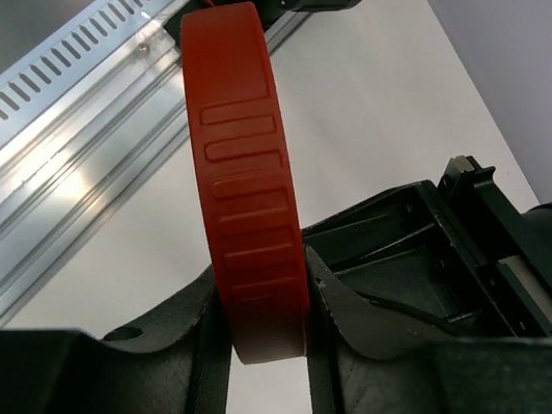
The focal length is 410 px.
In terms of distance from the camera, does the point at [27, 292] exceed the point at [282, 20]? (Y/N) N
Give me the range from the camera to the point at [454, 94]. No need to be exact. approx. 591 millimeters
Say the depth of the point at [244, 345]. No need to be exact. approx. 112 millimeters
Out of the point at [210, 307] and the point at [53, 307], which is closer in? the point at [210, 307]
Tell me the distance from the viewpoint to the point at [155, 333]. No need to be exact. approx. 76 millimeters
How distant is the point at [282, 20] from the point at [454, 94]? No need to be exact. approx. 299 millimeters
